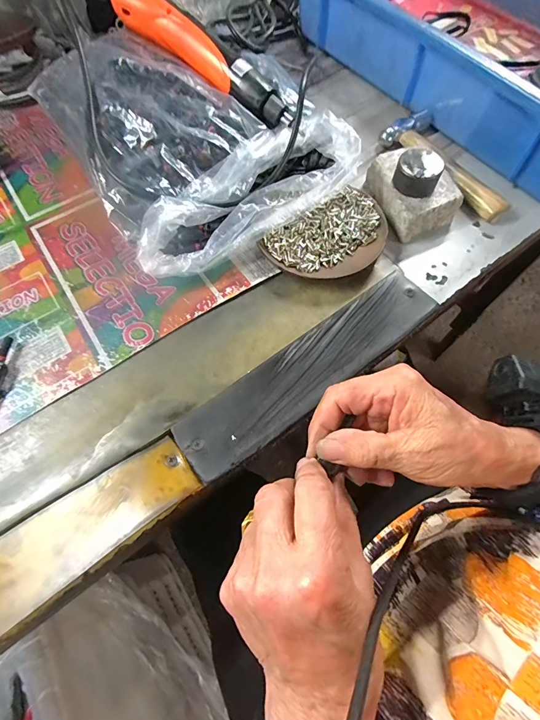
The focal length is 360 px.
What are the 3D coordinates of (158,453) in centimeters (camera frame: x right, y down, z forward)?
(-7.9, 6.6, 25.0)

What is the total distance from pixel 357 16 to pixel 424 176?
240 millimetres

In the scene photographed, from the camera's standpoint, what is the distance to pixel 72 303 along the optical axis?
11.92 inches

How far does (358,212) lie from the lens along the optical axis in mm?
322

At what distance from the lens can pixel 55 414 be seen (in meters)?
0.262

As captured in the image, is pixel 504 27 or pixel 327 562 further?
pixel 504 27

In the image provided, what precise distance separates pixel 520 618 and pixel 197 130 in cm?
42.3

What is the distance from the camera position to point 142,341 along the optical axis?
0.286 metres

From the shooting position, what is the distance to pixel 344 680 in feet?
0.496

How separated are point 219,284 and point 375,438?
0.184 m

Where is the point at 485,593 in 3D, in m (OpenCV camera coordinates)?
(0.132, 0.143, 0.217)

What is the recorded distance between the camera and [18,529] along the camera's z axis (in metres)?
0.228

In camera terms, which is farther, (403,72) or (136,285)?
(403,72)

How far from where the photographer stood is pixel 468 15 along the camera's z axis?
1.628ft

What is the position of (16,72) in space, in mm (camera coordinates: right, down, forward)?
(-286, -325, 402)

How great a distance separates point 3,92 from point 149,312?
34.6 centimetres

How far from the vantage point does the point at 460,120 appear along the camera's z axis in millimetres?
370

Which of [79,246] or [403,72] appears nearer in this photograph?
[79,246]

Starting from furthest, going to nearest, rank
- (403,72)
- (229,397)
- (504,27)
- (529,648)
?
(504,27) > (403,72) > (229,397) > (529,648)

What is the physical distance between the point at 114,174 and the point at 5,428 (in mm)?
221

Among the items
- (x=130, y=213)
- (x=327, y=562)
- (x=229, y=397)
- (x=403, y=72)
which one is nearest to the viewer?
(x=327, y=562)

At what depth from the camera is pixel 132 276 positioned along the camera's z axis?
1.034ft

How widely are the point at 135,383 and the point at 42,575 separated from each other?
13.1 centimetres
